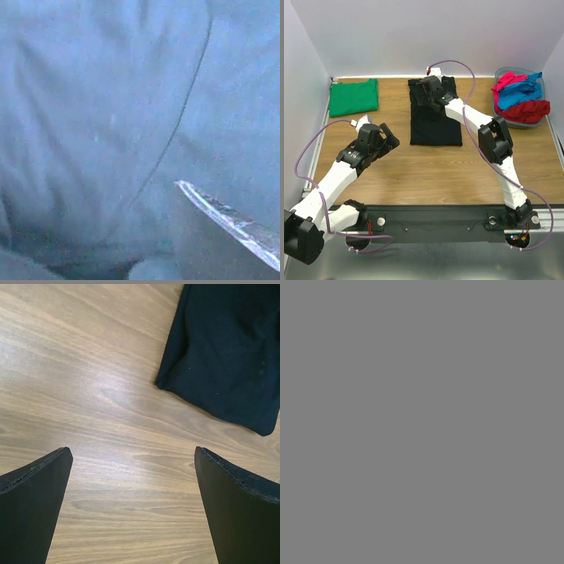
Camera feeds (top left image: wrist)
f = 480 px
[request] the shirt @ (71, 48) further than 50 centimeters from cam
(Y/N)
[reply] N
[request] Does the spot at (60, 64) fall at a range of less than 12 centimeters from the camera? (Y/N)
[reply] N
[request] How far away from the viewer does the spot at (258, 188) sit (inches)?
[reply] The camera is separated from the spot at (258, 188) by 9.7 inches.
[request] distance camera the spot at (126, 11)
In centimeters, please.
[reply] The spot at (126, 11) appears at a camera distance of 23.4 centimeters.
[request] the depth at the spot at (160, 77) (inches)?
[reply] The spot at (160, 77) sits 9.3 inches from the camera.
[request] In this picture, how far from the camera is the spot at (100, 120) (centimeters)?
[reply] From where the picture was taken, the spot at (100, 120) is about 23.0 centimeters away.
